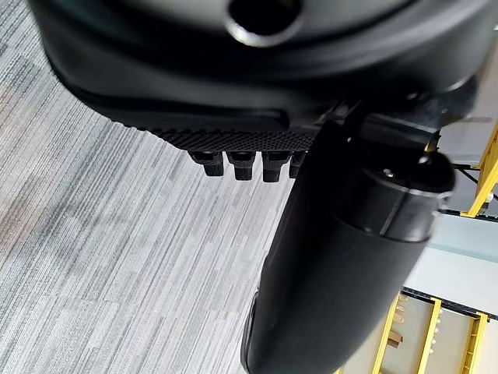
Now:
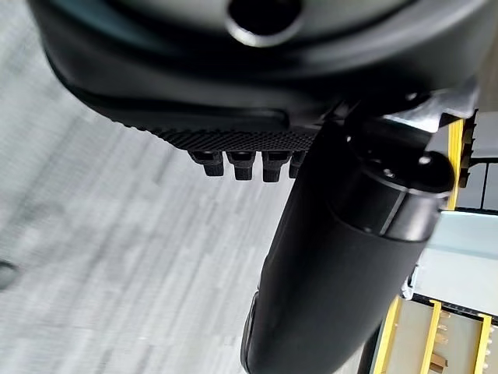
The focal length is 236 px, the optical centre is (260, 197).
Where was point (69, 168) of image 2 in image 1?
[102, 167]
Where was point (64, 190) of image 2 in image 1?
[96, 186]
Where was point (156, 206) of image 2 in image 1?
[170, 202]
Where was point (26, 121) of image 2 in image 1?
[69, 124]
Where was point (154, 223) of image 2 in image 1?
[168, 217]
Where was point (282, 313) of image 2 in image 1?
on the gripper
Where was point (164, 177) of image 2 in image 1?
[180, 177]
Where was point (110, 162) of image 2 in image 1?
[136, 162]
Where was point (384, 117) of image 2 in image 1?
on the gripper
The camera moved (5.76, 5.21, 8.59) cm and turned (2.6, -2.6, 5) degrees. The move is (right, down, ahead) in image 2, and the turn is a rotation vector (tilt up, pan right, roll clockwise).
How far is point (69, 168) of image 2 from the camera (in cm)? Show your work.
Match in image 1: (102, 167)
Lens distortion: small
Corrected for the turn = (102, 167) rotated by (-2.6, 2.6, -5) degrees = (116, 191)
Shift in x = 116 − 69 = 47 px
Pixels from centre = 116 − 260 = -144 px
Depth = (focal length × move right − pixels from centre × move ahead) ÷ shift = (236 × 5.76 − (-144) × 8.59) ÷ 47 = (1359.36 − (-1236.96)) ÷ 47 = 2596.32 ÷ 47 = 55.2 cm
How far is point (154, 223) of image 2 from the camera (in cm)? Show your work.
Match in image 1: (168, 217)
Lens distortion: small
Corrected for the turn = (168, 217) rotated by (-2.6, 2.6, -5) degrees = (182, 235)
Shift in x = 182 − 154 = 28 px
Pixels from centre = 182 − 260 = -78 px
Depth = (focal length × move right − pixels from centre × move ahead) ÷ shift = (236 × 5.76 − (-78) × 8.59) ÷ 28 = (1359.36 − (-670.02)) ÷ 28 = 2029.38 ÷ 28 = 72.5 cm
